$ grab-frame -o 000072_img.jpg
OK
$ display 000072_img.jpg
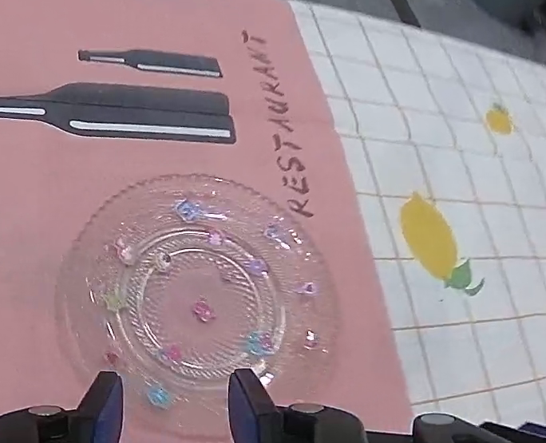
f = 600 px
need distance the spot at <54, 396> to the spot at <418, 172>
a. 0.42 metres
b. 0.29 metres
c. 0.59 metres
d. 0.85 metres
b.

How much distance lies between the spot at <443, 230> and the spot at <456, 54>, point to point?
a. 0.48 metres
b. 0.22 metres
b.

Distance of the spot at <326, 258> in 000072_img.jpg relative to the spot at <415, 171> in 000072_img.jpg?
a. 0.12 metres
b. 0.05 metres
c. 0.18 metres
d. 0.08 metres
a.

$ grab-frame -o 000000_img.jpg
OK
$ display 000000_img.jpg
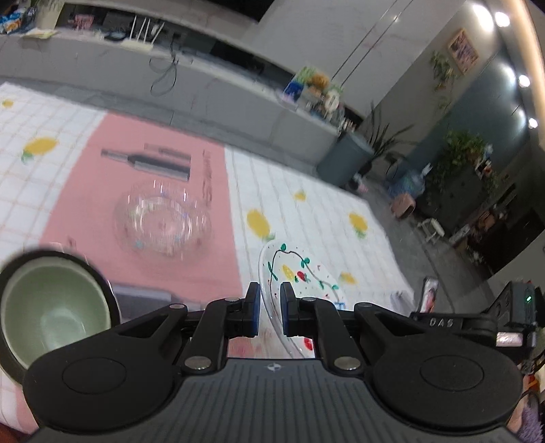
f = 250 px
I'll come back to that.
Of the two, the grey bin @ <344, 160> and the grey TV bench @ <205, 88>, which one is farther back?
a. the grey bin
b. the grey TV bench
a.

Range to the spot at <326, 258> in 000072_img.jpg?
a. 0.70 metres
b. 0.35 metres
b.

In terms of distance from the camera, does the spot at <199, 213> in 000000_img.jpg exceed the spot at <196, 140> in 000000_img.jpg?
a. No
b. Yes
a.

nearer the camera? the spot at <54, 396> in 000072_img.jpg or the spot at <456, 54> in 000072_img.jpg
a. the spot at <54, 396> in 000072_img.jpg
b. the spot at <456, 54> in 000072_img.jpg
a.

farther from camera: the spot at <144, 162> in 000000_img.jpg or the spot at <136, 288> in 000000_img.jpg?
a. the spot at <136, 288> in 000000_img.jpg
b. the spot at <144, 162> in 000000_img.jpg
b.

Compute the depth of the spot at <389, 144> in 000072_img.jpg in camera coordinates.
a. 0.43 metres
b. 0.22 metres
a.

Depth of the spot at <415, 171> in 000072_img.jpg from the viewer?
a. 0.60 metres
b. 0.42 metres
b.

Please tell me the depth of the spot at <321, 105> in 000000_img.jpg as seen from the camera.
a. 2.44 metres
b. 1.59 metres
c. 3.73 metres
b.

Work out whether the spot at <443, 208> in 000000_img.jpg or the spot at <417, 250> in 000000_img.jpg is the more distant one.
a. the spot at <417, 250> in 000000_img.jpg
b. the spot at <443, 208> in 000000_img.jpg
b.

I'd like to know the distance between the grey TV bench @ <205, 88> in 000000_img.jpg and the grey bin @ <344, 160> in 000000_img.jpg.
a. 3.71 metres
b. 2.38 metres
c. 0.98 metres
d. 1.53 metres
c.

